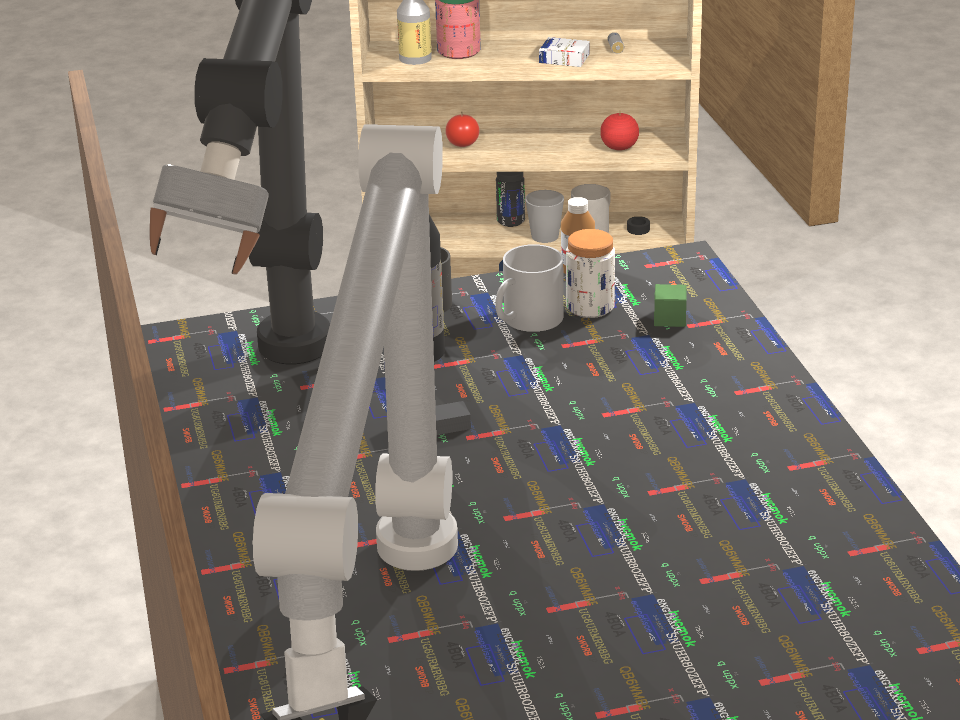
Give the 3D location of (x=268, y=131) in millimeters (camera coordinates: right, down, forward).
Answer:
(-285, -308, 2635)

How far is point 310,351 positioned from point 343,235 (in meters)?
1.822

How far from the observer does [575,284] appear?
111.72 inches

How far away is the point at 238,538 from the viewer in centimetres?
242.3

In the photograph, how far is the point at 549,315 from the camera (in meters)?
2.828

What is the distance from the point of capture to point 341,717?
184.8 centimetres

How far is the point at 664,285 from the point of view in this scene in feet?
9.343

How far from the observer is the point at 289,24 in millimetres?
2580

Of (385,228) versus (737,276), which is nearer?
(385,228)

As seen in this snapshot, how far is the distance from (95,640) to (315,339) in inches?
33.86

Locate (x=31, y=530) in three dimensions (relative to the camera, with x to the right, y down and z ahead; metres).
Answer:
(-0.825, 0.314, 3.599)

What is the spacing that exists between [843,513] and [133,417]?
34.95 inches

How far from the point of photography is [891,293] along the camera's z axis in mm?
4264

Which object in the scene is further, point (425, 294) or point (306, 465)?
point (425, 294)

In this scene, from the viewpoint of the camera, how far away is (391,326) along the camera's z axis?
87.55 inches

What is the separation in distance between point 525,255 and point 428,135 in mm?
758

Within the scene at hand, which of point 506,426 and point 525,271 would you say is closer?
point 506,426
